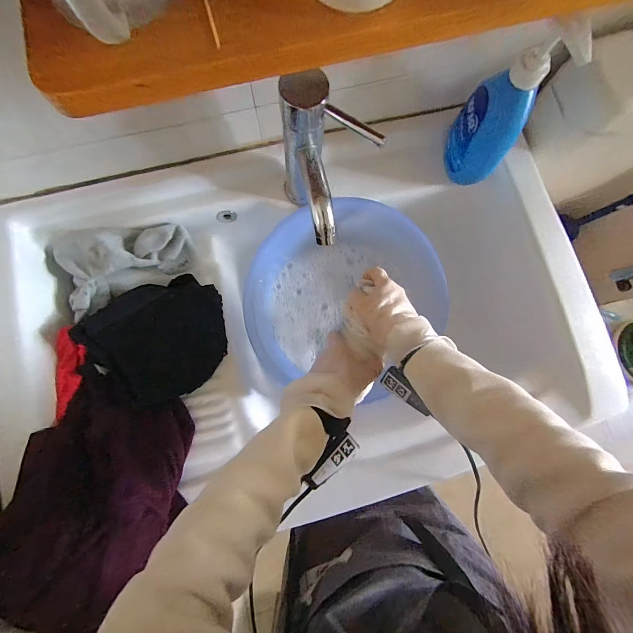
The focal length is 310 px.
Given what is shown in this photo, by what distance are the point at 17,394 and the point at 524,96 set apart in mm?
718

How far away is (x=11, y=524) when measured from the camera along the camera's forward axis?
0.355 meters

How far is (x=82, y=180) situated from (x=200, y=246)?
0.176m

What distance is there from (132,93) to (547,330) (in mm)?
565

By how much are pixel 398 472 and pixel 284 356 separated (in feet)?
0.824

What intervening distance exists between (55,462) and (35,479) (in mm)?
24

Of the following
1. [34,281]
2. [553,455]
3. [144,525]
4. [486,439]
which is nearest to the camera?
[553,455]

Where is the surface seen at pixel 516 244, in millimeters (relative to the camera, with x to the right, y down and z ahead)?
(313, -113, 493)

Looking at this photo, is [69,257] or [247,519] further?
[69,257]

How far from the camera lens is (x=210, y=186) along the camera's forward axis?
481 mm

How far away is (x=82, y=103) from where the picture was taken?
0.202 m

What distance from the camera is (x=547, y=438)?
24.2 cm

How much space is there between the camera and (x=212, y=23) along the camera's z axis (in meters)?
0.201

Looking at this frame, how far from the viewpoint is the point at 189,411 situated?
44.6 centimetres

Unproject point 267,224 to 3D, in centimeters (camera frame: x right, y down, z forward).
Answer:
(-8.1, -15.4, 52.3)

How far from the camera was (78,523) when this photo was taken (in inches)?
14.00

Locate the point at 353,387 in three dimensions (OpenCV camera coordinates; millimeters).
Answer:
(46, 87, 384)

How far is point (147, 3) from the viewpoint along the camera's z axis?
0.655ft

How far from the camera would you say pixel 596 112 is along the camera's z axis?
1.358ft

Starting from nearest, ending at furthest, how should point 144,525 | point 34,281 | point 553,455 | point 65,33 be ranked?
point 65,33 < point 553,455 < point 144,525 < point 34,281

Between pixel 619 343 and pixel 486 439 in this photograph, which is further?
pixel 619 343

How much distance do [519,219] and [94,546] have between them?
70.6cm

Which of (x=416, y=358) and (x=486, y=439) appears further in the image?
(x=416, y=358)
